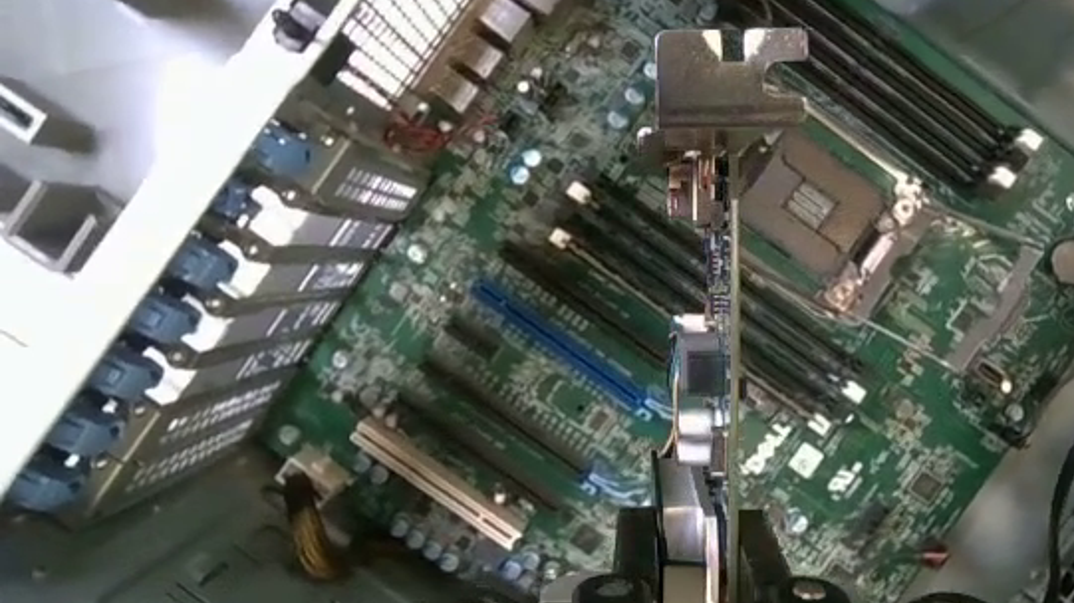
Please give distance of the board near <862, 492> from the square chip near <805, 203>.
around 135 mm
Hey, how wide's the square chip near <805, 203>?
around 53 mm
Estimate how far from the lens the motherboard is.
around 353 mm
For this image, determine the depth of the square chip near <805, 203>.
around 349 mm
